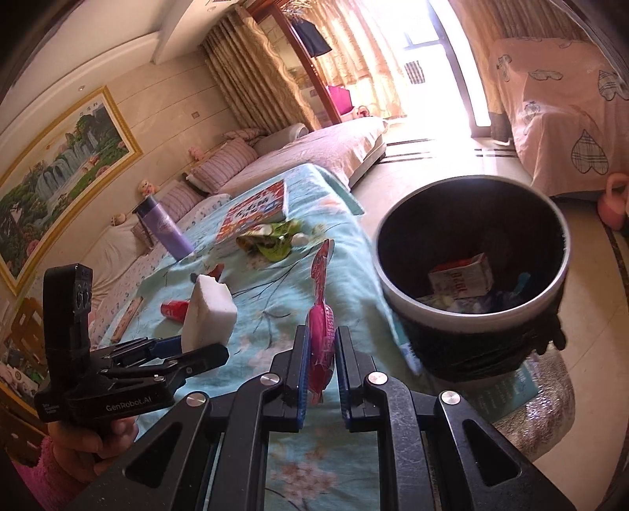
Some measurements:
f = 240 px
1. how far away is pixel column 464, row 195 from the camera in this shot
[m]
0.253
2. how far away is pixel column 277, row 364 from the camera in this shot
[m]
0.092
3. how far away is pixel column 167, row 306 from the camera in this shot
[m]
0.363
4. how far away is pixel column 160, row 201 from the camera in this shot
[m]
1.873
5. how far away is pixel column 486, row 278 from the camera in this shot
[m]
0.253
